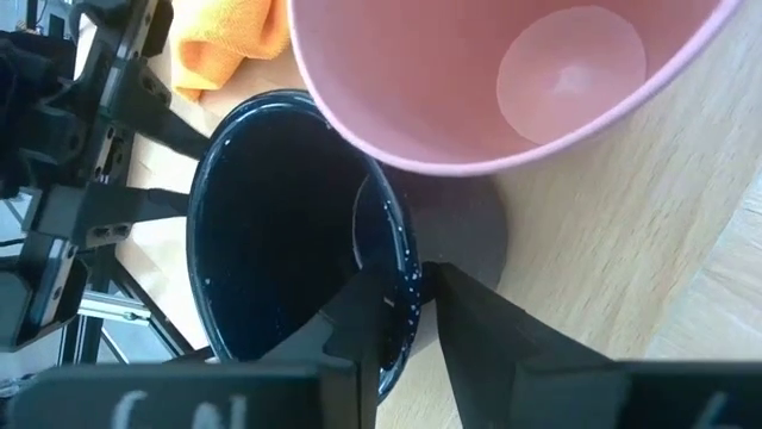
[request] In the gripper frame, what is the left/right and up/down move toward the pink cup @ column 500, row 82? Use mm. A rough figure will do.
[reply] 42 mm to the right and 50 mm up
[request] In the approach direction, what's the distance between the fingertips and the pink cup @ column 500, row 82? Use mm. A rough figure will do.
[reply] 83 mm
